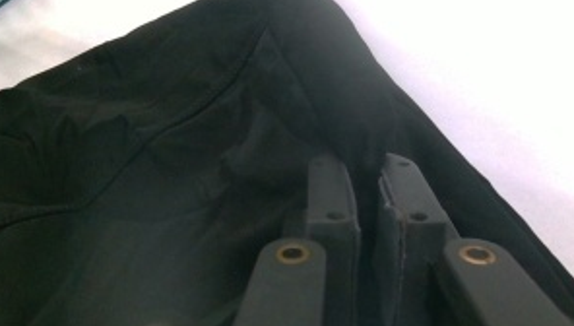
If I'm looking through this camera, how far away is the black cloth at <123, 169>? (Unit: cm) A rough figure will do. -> 19 cm
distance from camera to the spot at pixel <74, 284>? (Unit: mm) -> 176 mm
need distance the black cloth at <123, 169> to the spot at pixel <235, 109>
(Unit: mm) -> 56 mm
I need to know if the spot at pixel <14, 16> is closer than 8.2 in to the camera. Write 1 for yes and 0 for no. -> 0
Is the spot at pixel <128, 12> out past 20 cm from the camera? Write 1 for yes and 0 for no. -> 1
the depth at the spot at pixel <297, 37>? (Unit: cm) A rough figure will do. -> 20 cm
